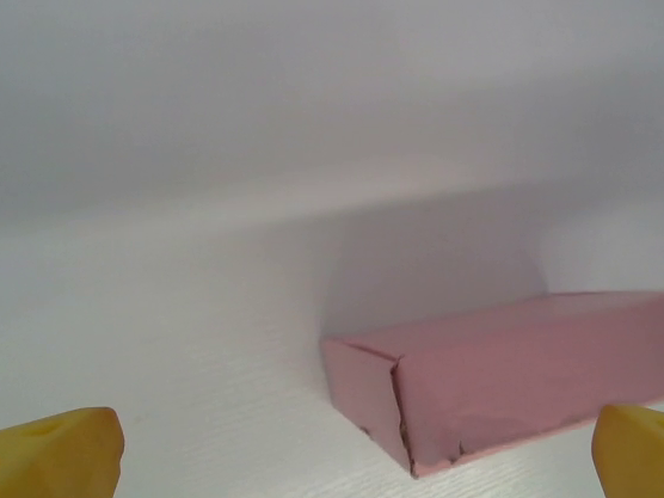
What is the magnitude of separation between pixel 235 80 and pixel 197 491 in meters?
0.221

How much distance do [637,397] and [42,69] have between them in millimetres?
307

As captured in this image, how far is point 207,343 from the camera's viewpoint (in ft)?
0.800

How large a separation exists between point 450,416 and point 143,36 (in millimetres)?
246

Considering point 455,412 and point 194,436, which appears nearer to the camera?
point 455,412

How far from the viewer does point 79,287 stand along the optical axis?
0.233 metres

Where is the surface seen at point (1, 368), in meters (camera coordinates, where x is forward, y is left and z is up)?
(0.220, 0.156, -0.056)

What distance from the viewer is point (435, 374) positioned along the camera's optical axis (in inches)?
6.17

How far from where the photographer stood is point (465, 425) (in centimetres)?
14.9

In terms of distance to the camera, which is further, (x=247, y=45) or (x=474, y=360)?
(x=247, y=45)

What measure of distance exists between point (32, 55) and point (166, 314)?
15.0cm

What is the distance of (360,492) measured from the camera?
253 mm

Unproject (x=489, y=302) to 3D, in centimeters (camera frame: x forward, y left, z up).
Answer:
(28.8, -9.7, -3.3)

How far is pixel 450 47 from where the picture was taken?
30.7 centimetres

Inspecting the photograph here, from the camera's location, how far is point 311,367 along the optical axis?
256 millimetres

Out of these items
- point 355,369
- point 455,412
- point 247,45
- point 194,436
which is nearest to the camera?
point 455,412

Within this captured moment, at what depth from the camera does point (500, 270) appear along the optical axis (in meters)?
0.294

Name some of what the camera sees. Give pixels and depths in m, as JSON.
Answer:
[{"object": "paper box", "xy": [522, 372], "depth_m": 0.161}]
